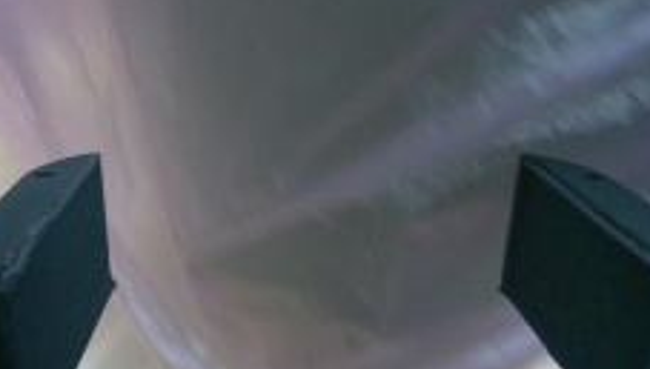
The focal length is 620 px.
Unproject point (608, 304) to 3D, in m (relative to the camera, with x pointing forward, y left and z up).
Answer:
(0.086, -0.037, -0.016)

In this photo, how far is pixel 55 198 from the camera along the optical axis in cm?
8.7

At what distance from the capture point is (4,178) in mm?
263

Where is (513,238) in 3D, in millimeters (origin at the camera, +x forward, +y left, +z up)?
(116, -34, -10)

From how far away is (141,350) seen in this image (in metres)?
0.216

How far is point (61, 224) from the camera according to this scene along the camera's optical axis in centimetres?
8.4

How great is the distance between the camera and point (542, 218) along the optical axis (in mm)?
103

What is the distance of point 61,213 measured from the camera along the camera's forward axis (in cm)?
8.5

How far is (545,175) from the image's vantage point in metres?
0.103

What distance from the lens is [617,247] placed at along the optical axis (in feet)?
0.278

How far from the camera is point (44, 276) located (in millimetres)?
77

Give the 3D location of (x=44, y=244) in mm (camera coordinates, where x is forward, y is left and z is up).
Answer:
(78, 37, -8)
